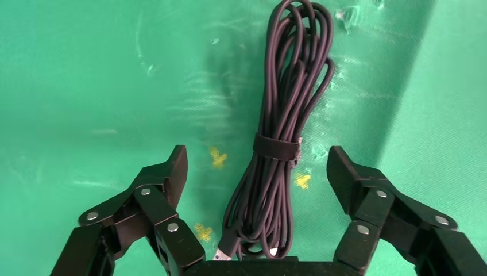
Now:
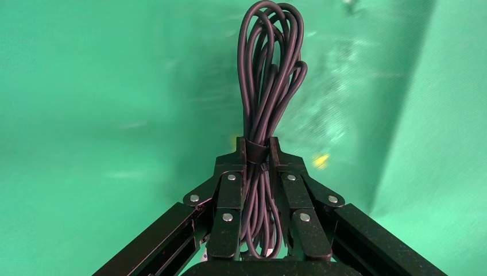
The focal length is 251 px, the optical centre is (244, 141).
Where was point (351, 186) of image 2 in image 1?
[333, 208]
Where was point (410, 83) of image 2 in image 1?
[398, 105]
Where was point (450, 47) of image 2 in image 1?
[438, 72]
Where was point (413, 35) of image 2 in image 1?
[403, 57]
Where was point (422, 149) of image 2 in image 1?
[406, 173]
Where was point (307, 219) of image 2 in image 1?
on the gripper
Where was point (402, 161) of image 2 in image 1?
hidden
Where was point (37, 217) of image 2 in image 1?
out of view
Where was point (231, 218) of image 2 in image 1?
on the gripper
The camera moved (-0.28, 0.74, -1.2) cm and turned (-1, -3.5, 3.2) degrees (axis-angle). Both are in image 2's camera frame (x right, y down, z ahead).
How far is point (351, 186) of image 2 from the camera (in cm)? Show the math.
Same point in image 1: (333, 208)
Lens distortion: small
Corrected for the turn = (333, 208) rotated by (1, 3.5, -3.2) degrees = (354, 199)
Shift in y = 199 - 186 = 13 px
Pixels from centre = 199 - 141 = 58 px
Depth = (focal length * move down - pixels from centre * move ahead) / shift = (251 * 0.74 - 58 * (-1.2)) / 13 = (185.74 - (-69.6)) / 13 = 255.34 / 13 = 19.6 cm
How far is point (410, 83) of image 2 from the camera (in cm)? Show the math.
Same point in image 1: (398, 105)
Lens distortion: small
Corrected for the turn = (398, 105) rotated by (1, 3.5, -3.2) degrees = (418, 90)
Shift in x = 418 - 410 = 8 px, too small to triangulate
Depth by eye: about 18.2 cm
